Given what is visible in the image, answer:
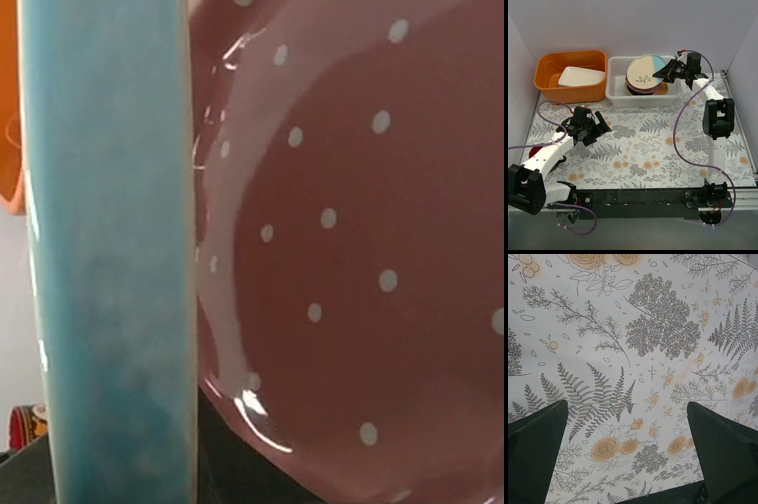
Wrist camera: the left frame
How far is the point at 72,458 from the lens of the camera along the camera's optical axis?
0.239ft

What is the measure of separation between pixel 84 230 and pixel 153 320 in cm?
1.3

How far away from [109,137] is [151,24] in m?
0.012

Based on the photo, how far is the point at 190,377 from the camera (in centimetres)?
7.6

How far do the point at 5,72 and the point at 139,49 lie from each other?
25.34 inches

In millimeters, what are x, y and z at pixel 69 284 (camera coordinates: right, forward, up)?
(-20, 69, -3)

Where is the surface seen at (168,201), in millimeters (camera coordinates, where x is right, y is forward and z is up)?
(-9, 71, 5)

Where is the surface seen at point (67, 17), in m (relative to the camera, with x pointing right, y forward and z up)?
(-0.019, 0.067, 0.024)

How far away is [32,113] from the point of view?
0.067 m

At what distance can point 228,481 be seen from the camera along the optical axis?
83mm

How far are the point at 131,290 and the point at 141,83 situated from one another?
0.072 feet

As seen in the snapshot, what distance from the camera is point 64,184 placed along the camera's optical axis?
0.068 meters

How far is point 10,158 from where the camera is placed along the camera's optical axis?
58.9cm

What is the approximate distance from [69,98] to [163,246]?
18 millimetres

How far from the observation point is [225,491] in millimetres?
80

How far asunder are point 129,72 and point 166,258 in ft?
0.065

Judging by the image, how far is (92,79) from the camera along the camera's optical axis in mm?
68

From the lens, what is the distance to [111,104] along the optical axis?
2.70 inches
